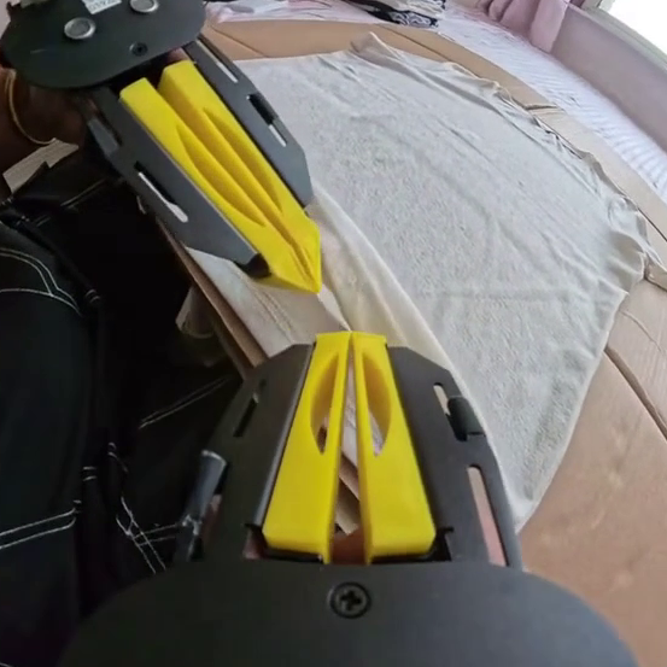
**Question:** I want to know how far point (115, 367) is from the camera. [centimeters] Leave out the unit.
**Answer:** 23.9

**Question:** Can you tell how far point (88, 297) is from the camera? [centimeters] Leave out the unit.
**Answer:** 26.1

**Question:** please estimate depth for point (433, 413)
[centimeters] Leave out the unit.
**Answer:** 8.4

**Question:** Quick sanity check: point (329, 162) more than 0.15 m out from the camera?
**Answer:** Yes.

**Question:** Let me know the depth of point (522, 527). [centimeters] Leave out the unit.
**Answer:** 18.1

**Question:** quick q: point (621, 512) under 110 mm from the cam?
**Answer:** No.

